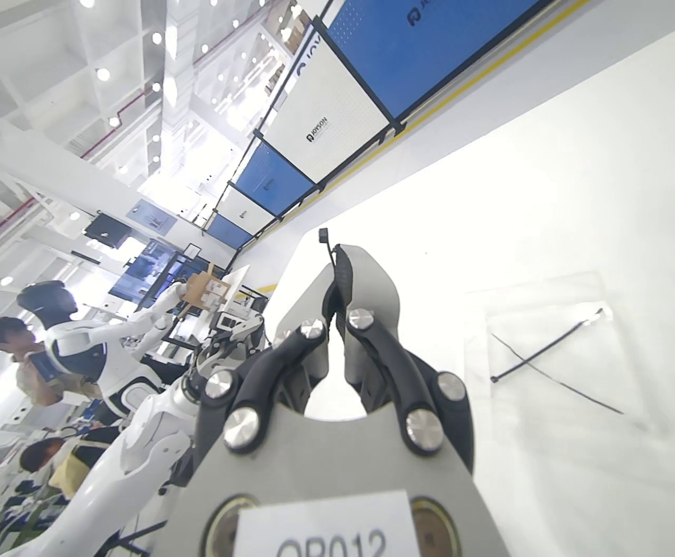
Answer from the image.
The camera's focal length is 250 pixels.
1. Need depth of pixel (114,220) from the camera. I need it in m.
That's 4.230 m.
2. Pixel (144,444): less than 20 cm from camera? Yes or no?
no
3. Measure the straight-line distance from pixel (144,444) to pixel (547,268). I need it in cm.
I get 60.8 cm.
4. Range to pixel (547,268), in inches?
Close to 8.9 in.
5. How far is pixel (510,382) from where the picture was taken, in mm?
201 mm, roughly.
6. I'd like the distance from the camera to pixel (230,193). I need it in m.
Close to 3.847 m.
